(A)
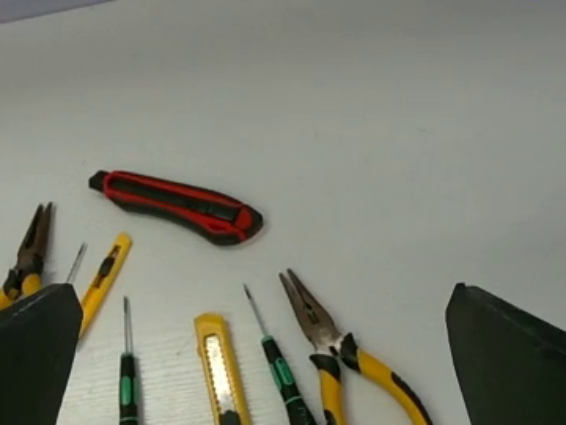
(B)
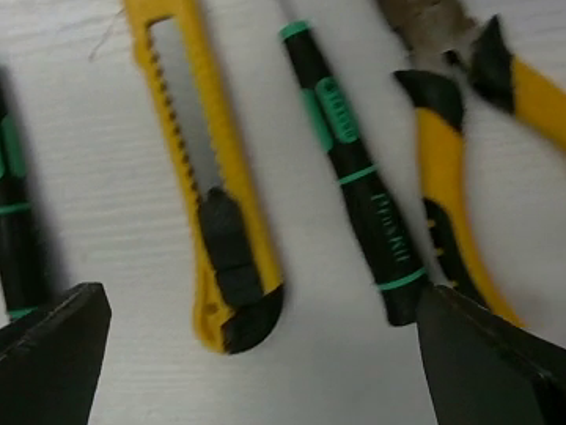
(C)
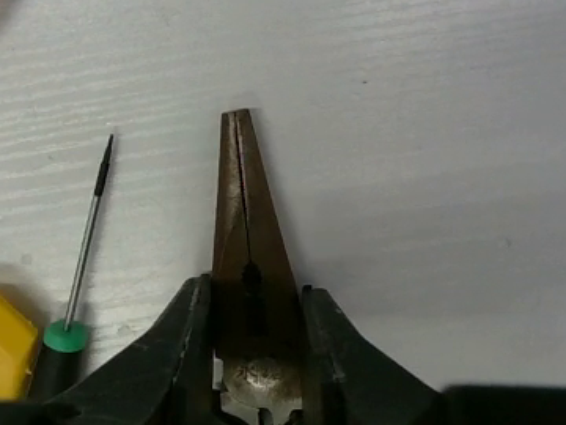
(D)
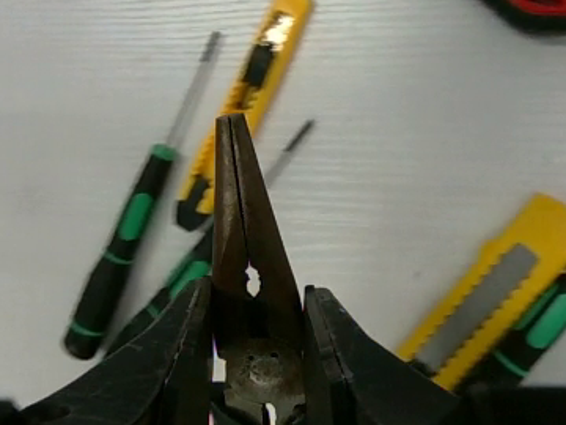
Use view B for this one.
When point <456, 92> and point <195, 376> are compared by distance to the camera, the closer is point <456, 92>.
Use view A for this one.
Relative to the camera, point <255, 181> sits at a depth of 51.5 cm.
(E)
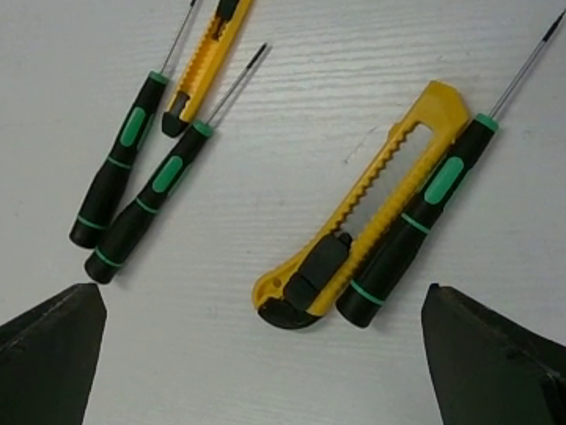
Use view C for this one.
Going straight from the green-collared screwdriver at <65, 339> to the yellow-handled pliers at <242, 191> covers 5.6 cm.
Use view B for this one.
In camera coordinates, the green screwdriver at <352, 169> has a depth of 18.6 cm.
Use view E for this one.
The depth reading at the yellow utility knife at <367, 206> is 26.7 cm.
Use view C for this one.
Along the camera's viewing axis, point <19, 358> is 14.5 cm out.
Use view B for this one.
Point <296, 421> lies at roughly 21.2 cm from the camera.
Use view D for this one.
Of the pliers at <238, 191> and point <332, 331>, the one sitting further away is the pliers at <238, 191>.
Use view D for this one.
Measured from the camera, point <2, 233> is 28.2 cm away.
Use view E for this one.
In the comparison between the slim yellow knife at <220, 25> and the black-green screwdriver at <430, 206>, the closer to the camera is the black-green screwdriver.
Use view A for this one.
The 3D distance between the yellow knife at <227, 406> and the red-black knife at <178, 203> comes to 16.5 cm.
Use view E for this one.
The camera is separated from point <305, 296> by 26.7 cm.
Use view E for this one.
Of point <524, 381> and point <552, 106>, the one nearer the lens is point <524, 381>.
